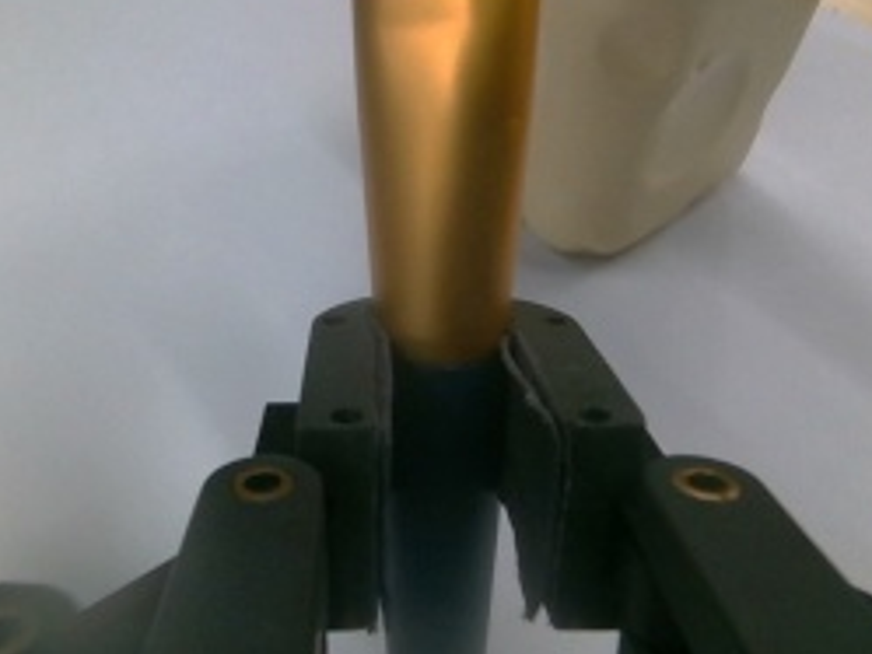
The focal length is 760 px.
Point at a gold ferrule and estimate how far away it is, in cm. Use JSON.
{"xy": [446, 8], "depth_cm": 7.6}
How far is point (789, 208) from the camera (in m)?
0.237
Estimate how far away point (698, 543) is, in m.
0.060
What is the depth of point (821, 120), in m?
0.260
